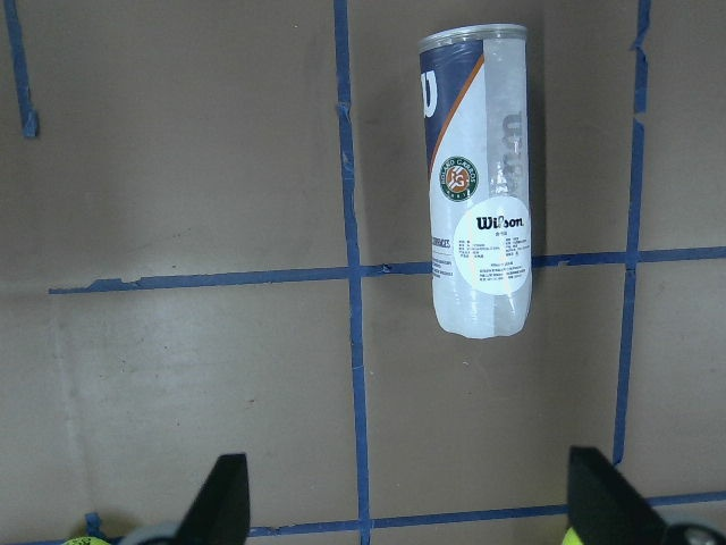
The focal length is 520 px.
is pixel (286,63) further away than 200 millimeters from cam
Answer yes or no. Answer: Yes.
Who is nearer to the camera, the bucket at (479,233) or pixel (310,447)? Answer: The bucket at (479,233).
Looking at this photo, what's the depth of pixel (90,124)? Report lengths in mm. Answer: 404 millimeters.
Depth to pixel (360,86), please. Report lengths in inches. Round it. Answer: 16 inches.
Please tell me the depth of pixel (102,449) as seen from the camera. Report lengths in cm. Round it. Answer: 46 centimeters.
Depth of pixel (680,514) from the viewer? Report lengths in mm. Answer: 506 millimeters.
